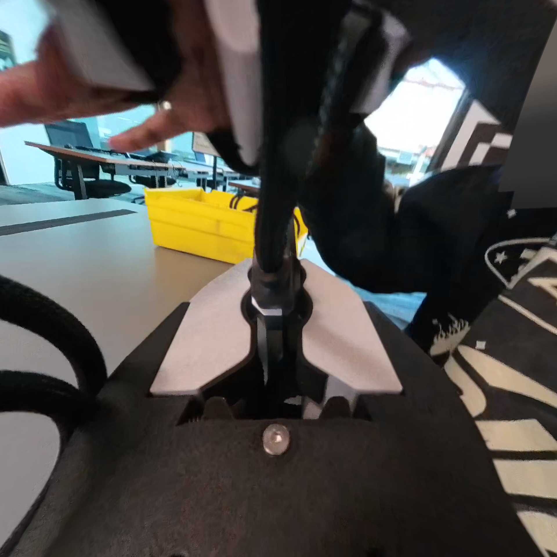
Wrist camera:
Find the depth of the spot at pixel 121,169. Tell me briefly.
213.8 centimetres or so.
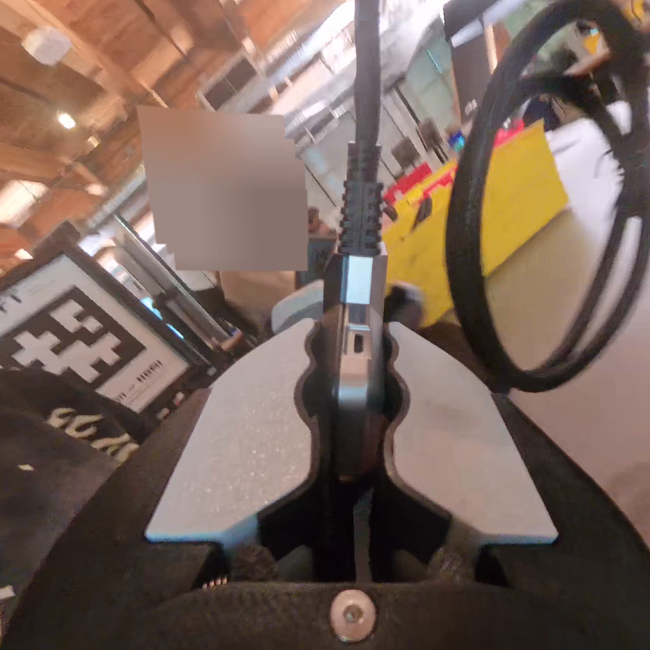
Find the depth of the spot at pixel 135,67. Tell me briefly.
434.2 centimetres or so.
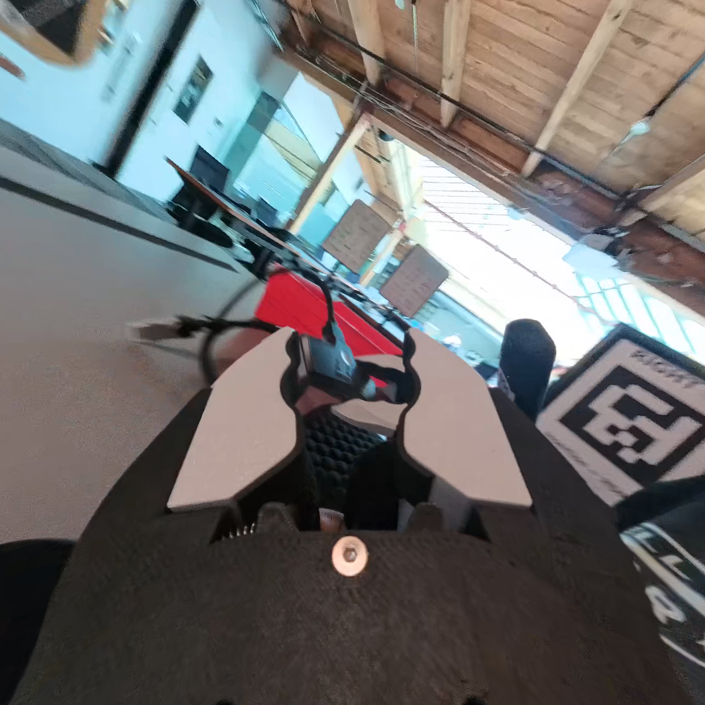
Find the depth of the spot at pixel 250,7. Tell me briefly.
402.7 centimetres or so.
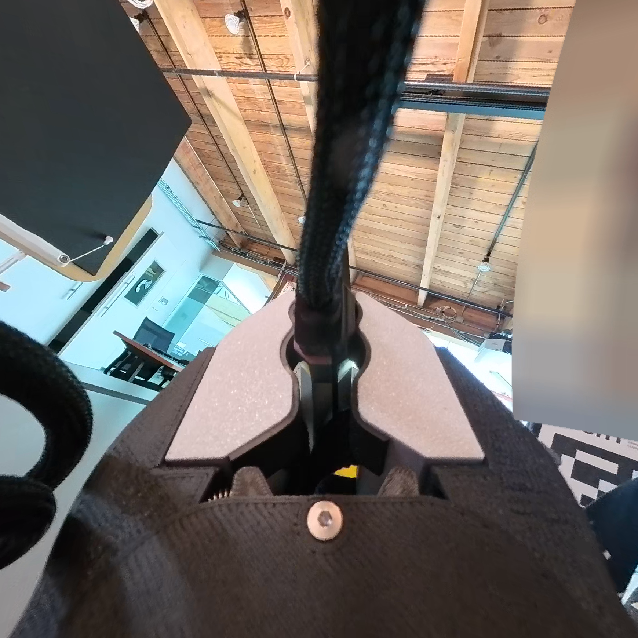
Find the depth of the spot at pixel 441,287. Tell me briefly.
440.5 centimetres or so.
